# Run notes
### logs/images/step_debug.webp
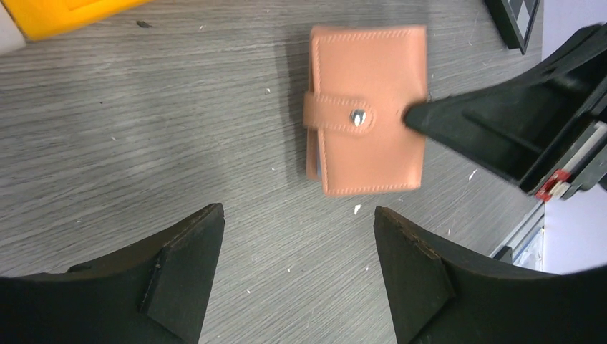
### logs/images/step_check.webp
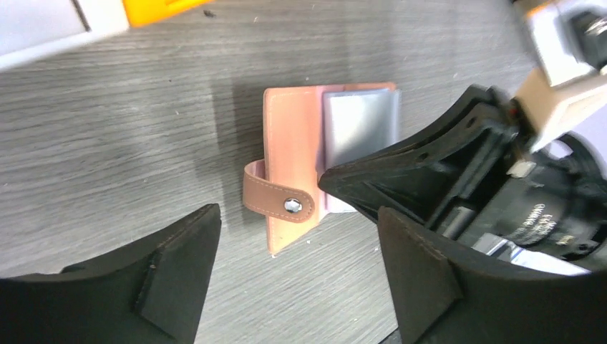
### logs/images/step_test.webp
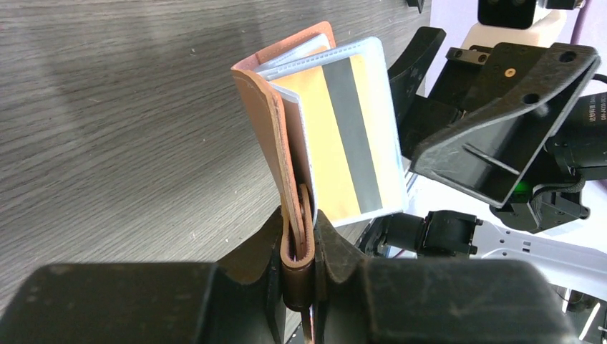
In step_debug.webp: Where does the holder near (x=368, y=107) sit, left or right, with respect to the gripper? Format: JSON {"answer": "right"}
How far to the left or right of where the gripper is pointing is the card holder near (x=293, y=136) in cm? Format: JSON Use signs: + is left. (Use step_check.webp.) {"left_cm": 0.3}
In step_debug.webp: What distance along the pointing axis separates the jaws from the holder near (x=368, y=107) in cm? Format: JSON {"answer_cm": 7.6}
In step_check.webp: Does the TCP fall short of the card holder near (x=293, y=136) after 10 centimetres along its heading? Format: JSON {"answer": false}
